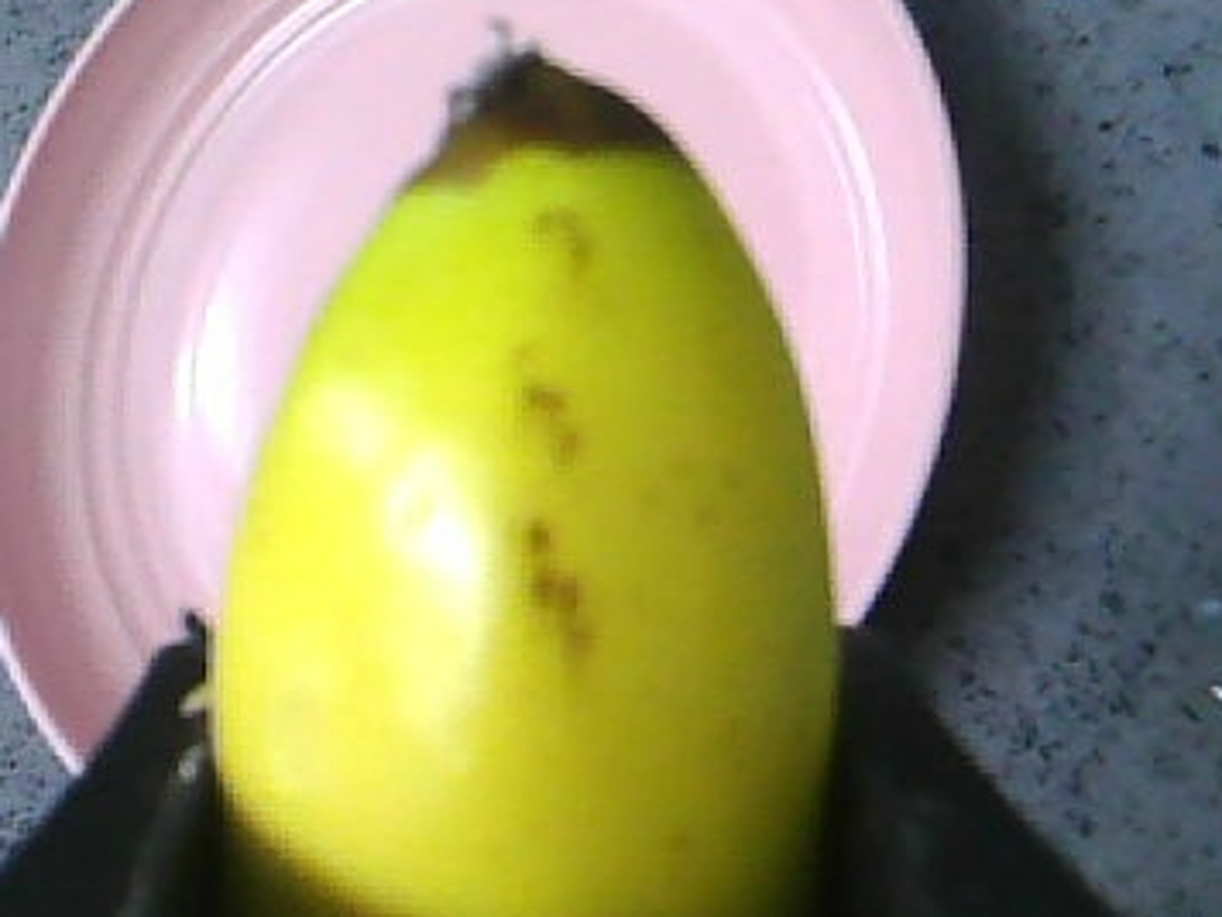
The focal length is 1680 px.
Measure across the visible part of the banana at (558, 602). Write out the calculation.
Physical span: about 3.2 cm
Opposite edges: (224, 602), (828, 602)
Apparent span = 828 - 224 = 604 px
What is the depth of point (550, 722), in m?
0.077
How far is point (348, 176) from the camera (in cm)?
32.4
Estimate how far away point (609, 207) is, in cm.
8.4
